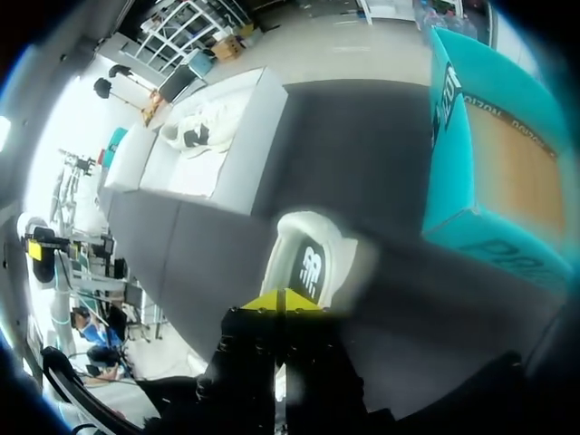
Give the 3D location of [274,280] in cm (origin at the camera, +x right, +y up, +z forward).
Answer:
(-1.2, -7.3, 21.7)

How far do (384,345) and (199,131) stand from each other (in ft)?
1.786

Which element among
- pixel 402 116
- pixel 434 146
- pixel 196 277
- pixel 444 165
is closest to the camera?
pixel 444 165

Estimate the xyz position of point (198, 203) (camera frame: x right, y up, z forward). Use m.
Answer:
(-0.203, 0.036, 0.424)

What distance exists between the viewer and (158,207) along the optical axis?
1.792 ft

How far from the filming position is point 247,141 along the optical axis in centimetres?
30.3

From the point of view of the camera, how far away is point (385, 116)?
10.37 inches

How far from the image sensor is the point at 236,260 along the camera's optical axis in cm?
34.4

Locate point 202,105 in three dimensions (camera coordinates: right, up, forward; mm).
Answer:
(-196, 271, 372)

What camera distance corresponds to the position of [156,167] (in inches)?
18.79

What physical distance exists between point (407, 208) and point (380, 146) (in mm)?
108

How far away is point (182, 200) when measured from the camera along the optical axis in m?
0.469

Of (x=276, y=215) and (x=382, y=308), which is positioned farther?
(x=276, y=215)

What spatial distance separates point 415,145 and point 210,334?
533mm

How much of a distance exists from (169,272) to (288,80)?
1.759m

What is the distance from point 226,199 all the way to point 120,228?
37.34 inches

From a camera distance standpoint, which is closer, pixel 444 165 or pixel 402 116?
pixel 444 165

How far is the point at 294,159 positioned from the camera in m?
0.329

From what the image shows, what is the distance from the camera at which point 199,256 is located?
396 millimetres

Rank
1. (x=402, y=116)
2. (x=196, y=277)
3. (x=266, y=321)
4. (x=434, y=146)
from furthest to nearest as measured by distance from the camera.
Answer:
(x=196, y=277) > (x=402, y=116) > (x=434, y=146) > (x=266, y=321)

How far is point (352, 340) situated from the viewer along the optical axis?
8.84 inches

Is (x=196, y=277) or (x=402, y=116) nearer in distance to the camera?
(x=402, y=116)

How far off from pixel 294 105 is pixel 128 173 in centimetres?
80.3
